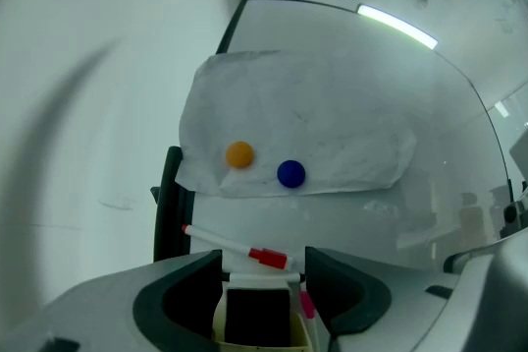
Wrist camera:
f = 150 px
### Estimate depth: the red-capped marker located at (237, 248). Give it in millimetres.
About 138 mm

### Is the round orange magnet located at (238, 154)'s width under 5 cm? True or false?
True

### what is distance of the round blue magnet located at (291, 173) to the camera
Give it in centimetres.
About 14.8 cm

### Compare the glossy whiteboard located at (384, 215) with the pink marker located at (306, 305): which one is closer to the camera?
The pink marker

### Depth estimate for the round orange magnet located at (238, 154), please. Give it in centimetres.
About 15.7 cm

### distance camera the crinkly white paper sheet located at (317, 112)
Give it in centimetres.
About 16.5 cm

